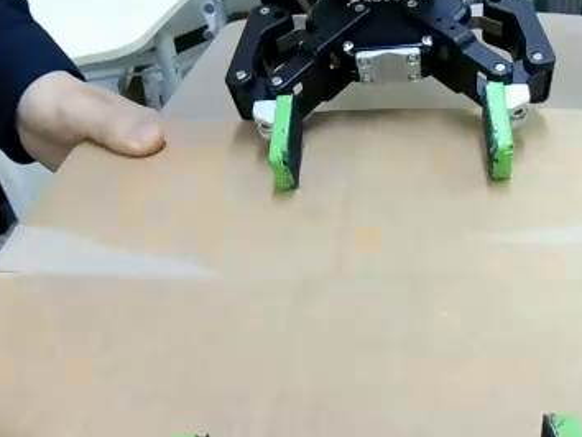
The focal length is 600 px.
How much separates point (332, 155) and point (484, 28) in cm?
10.6

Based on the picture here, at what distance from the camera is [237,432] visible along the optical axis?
5.95 inches

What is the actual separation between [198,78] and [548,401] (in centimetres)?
54.7

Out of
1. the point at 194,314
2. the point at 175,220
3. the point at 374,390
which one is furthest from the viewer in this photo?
the point at 175,220

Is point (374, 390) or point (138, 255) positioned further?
point (138, 255)

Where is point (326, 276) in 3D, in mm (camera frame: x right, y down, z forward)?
(12, 19, 196)

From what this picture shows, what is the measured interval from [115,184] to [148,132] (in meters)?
0.04

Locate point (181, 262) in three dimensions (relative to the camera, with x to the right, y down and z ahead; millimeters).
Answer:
(-39, 15, 211)

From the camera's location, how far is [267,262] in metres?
0.20

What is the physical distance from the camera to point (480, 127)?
0.27 metres

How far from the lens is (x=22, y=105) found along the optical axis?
1.052ft

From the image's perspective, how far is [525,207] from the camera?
0.21 meters

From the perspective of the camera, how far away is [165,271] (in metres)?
0.21

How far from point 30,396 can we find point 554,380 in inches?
6.15

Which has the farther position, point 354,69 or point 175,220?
point 354,69

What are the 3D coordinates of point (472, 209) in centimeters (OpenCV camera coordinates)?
(6.8, -0.4, 21.7)

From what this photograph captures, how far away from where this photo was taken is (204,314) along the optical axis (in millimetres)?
188

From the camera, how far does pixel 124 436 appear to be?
154 mm

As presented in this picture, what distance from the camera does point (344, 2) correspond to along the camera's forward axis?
290 mm

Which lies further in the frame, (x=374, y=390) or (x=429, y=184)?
(x=429, y=184)

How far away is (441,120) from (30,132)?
0.23 m

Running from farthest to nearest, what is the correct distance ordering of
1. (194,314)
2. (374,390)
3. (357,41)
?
(357,41), (194,314), (374,390)

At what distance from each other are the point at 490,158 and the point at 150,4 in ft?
2.66
